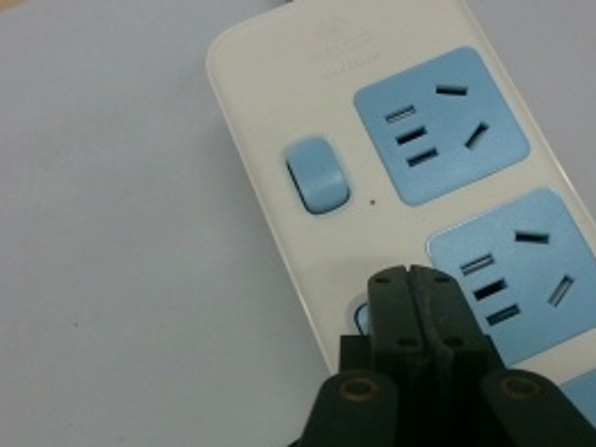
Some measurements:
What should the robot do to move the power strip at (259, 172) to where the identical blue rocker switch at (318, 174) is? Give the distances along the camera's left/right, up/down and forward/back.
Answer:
right by 0.6 in / down by 0.0 in / back by 0.1 in
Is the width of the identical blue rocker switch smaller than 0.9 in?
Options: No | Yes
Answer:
Yes
